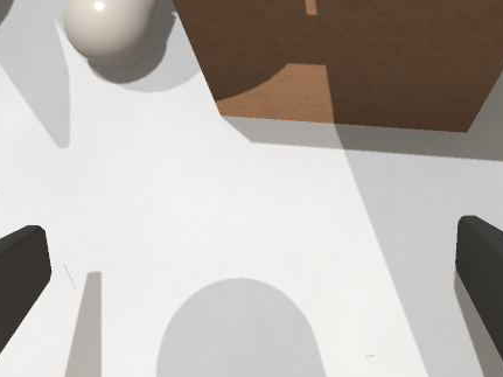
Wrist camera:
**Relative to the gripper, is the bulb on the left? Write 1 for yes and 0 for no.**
1

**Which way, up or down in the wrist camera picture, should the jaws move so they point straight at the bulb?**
up

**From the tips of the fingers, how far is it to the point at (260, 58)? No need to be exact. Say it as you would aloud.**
five centimetres

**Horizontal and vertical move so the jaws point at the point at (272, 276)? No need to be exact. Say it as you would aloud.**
zero centimetres right, then two centimetres down

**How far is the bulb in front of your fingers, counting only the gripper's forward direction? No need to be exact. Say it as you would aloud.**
five centimetres

